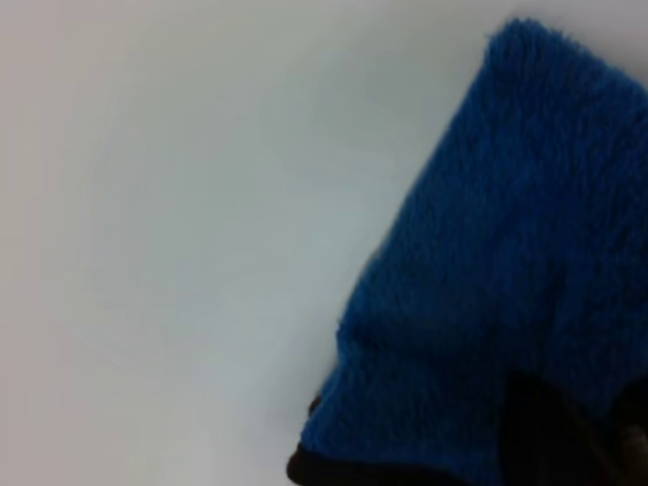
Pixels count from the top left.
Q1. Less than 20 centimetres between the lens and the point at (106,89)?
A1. yep

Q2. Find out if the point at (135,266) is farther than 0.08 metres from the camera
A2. yep

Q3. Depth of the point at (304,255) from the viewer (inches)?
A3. 5.2 inches

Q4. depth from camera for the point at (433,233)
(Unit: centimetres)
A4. 12.4 centimetres

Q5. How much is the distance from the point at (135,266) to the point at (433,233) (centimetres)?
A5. 6.7 centimetres

